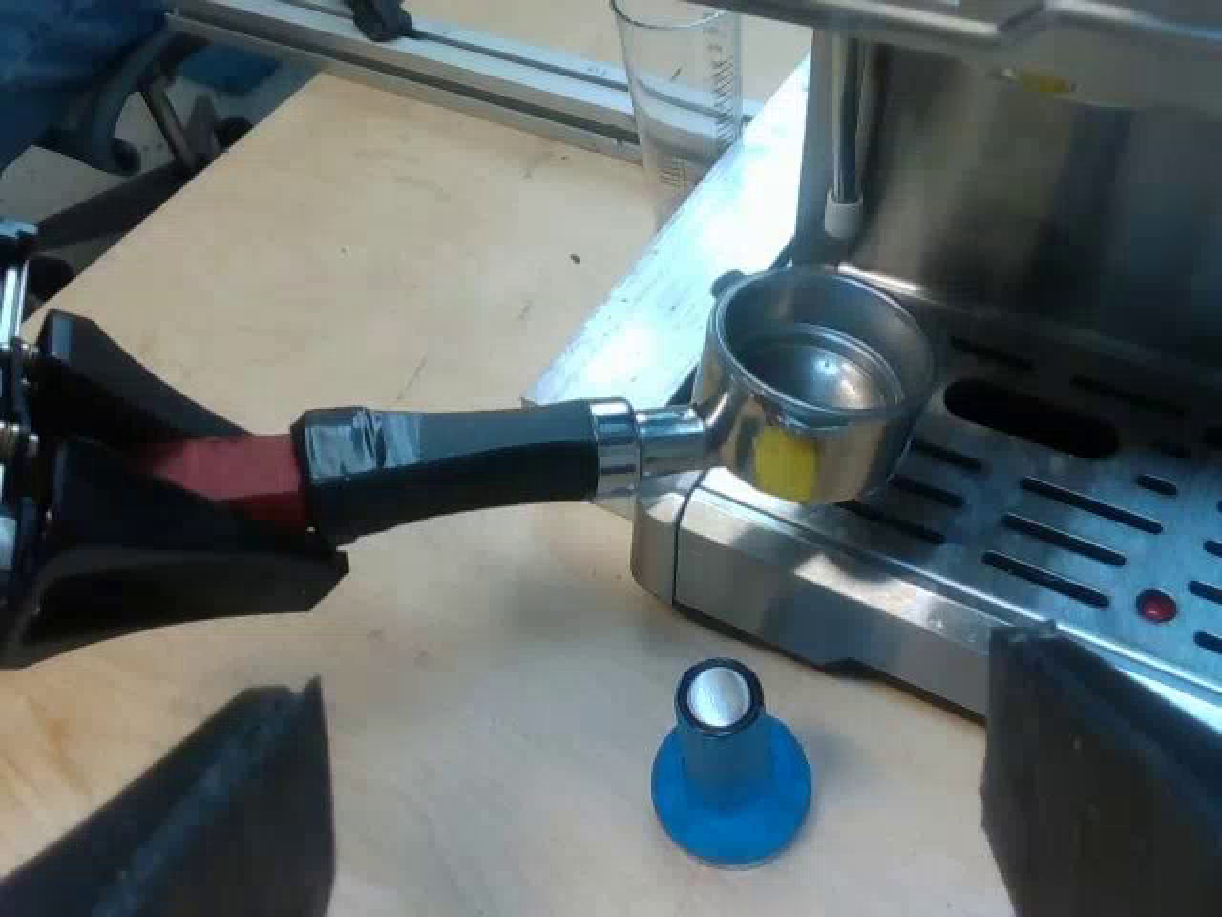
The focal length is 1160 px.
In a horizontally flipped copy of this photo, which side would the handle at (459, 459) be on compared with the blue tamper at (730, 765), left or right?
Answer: right
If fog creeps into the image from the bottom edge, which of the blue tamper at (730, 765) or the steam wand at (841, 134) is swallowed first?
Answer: the blue tamper
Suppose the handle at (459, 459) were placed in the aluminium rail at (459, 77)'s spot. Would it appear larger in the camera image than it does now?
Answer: no
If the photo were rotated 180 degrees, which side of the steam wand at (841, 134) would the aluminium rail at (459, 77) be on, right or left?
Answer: right
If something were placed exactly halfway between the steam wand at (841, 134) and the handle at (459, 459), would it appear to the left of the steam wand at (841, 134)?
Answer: yes
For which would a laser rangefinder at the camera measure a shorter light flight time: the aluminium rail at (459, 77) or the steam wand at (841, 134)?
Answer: the steam wand
